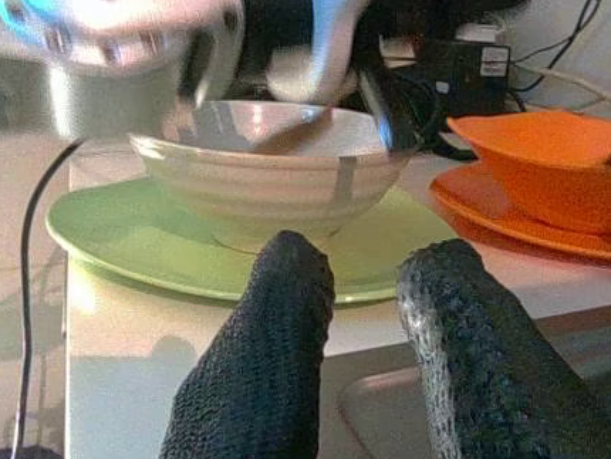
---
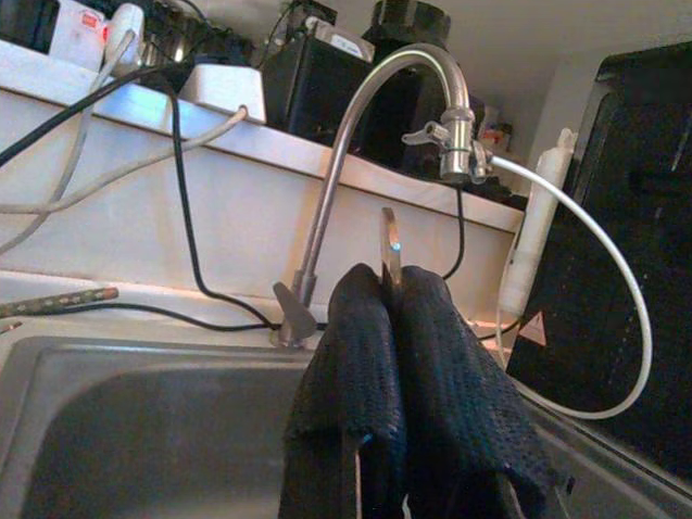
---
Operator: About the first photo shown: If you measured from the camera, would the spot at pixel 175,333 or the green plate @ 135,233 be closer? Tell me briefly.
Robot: The spot at pixel 175,333 is nearer.
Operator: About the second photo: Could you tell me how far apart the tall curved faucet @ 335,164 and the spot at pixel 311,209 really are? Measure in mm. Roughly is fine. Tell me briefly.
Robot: Around 86 mm.
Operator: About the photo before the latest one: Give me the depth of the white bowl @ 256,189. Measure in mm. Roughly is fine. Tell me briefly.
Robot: It's 258 mm away.
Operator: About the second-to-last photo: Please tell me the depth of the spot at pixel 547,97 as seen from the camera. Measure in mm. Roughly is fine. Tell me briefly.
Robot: I'd estimate 671 mm.
